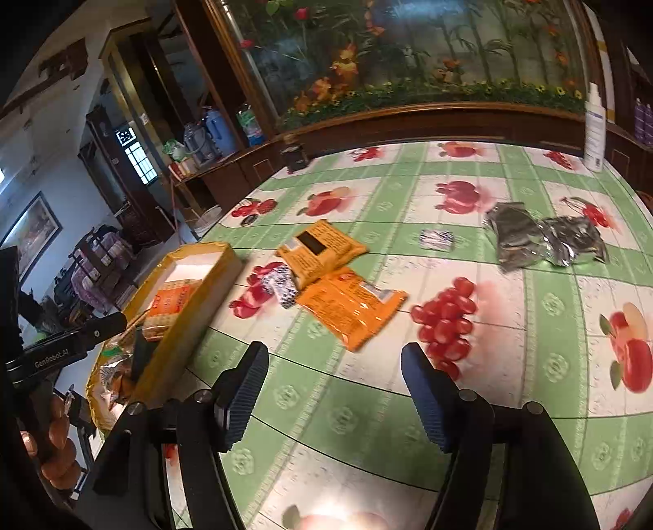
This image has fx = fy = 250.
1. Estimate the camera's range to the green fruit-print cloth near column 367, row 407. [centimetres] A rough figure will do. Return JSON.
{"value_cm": 16}
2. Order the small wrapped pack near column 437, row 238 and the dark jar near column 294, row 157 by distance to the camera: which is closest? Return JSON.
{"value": "small wrapped pack"}
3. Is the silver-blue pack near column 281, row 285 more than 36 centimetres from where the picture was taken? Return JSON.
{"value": false}
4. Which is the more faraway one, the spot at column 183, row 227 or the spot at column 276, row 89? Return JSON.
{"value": "spot at column 183, row 227"}
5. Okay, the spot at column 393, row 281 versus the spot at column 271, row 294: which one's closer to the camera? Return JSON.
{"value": "spot at column 393, row 281"}
